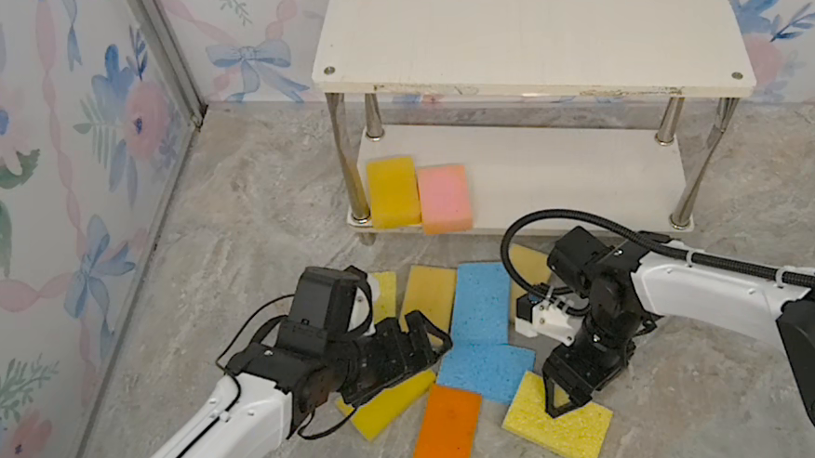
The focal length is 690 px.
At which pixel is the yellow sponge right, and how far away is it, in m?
(394, 201), 0.987 m
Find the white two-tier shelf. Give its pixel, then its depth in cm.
(602, 86), 77.4 cm
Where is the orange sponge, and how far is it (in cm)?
(444, 445), 85.6 cm
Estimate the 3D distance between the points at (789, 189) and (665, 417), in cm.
45.5
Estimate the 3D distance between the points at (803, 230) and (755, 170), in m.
0.129
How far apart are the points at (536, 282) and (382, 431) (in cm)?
26.8
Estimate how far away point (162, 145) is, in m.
1.174
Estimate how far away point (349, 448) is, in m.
0.862
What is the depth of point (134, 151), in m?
1.081
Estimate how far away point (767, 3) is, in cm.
110.6
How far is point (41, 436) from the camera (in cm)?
84.5
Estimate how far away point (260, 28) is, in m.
1.144
